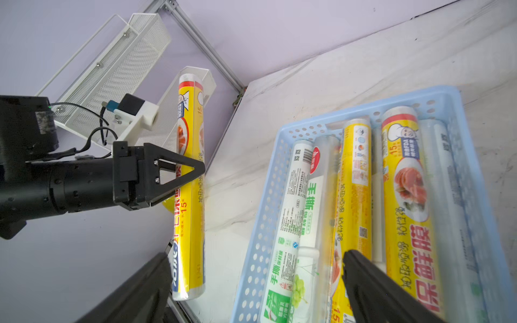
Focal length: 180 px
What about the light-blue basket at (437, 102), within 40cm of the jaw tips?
yes
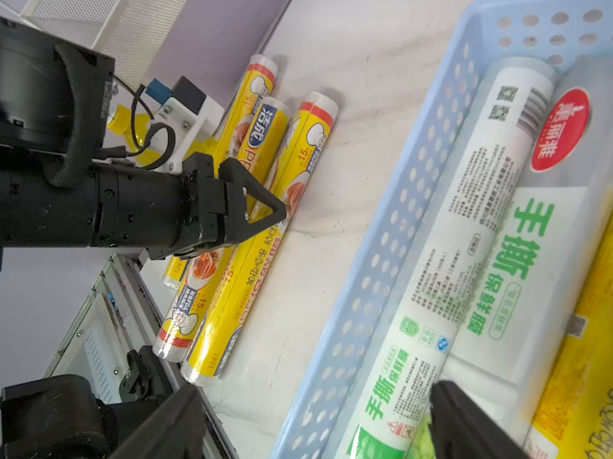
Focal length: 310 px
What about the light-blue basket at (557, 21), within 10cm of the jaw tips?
no
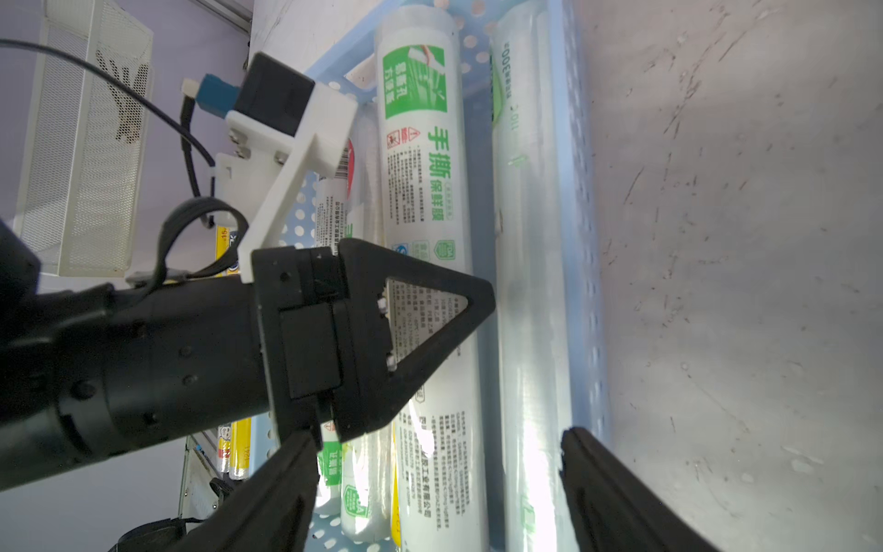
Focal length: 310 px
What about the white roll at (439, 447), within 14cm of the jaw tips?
yes
